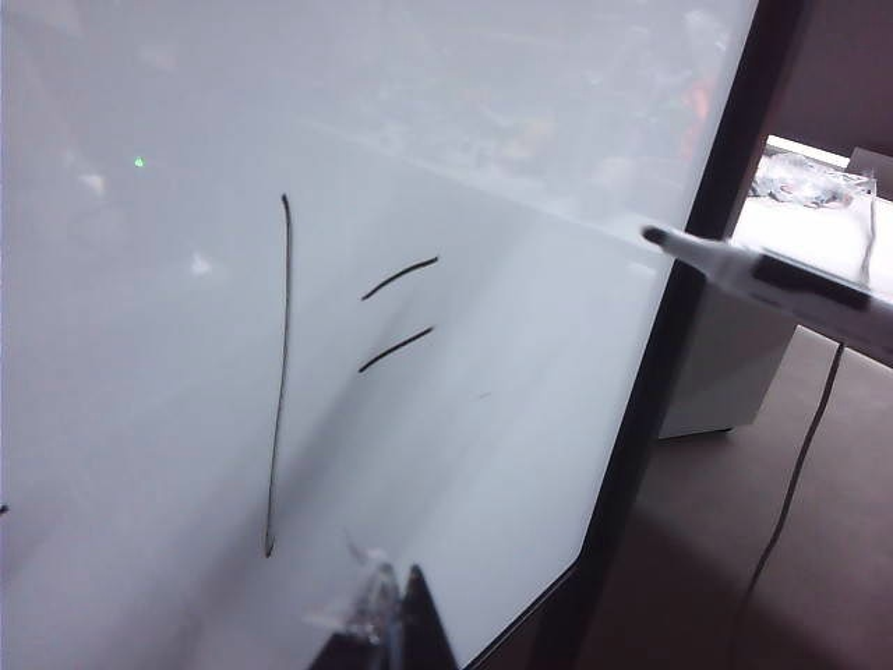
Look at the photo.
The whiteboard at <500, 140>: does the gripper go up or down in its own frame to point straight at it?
To aim directly at the whiteboard at <500, 140>, the end effector must shift, in its own frame, up.
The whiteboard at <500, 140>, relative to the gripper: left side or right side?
For alignment with the whiteboard at <500, 140>, the direction of travel is right.
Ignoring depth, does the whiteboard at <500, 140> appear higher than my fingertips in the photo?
Yes.
